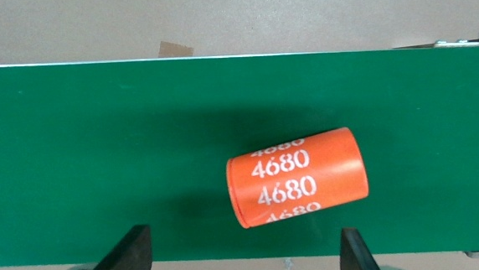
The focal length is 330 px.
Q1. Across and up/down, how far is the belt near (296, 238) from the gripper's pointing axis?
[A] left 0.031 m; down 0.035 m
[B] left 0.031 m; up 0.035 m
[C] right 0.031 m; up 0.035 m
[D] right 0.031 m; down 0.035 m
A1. [D] right 0.031 m; down 0.035 m

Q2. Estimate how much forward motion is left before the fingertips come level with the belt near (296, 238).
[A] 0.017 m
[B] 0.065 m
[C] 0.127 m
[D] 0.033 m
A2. [B] 0.065 m

